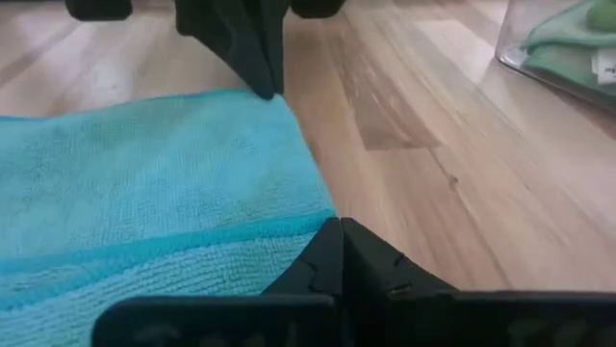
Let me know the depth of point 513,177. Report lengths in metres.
0.138 metres
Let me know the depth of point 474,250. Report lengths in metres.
0.111 metres
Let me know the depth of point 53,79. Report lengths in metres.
0.210 metres
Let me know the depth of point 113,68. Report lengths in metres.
0.224 metres
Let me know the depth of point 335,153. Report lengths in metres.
0.151 metres
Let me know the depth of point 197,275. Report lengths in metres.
0.103 metres
